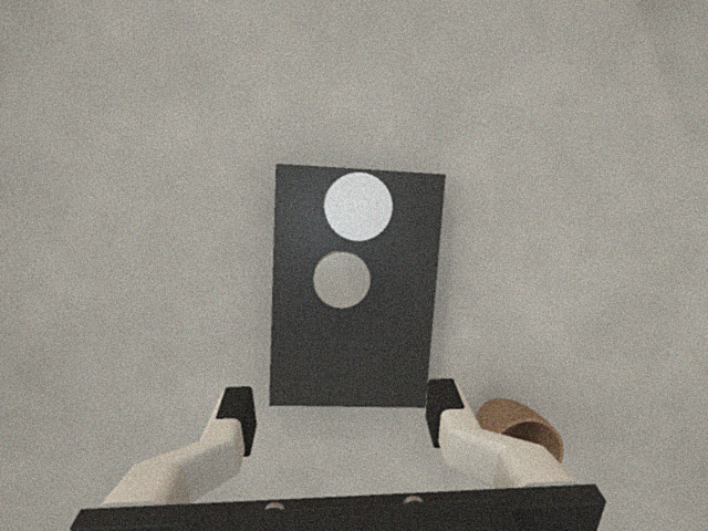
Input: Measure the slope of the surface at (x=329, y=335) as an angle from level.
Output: 0°
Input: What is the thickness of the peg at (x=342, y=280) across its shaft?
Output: 3.3 cm
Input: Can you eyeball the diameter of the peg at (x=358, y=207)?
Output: 3.1 cm
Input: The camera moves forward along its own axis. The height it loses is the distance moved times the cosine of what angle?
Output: 10°
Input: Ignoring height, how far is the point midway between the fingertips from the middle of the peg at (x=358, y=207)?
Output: 7.0 cm
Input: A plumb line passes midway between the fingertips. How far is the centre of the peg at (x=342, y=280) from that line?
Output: 2.6 cm
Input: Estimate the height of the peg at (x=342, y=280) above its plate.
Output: 1.0 cm
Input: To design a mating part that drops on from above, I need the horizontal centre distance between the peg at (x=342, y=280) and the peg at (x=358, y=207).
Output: 4.4 cm
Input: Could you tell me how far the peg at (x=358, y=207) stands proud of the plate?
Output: 5.6 cm
